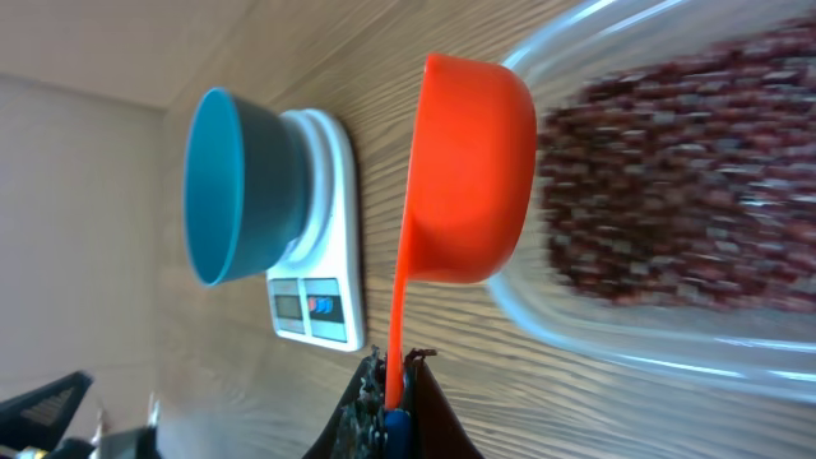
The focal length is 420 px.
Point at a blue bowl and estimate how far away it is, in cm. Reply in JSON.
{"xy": [245, 167], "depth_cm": 28.9}
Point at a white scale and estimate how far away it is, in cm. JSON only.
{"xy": [313, 279], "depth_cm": 37.4}
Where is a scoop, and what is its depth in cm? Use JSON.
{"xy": [472, 167], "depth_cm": 9.9}
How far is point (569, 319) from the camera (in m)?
0.154
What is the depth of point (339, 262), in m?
0.341
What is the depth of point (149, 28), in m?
0.647
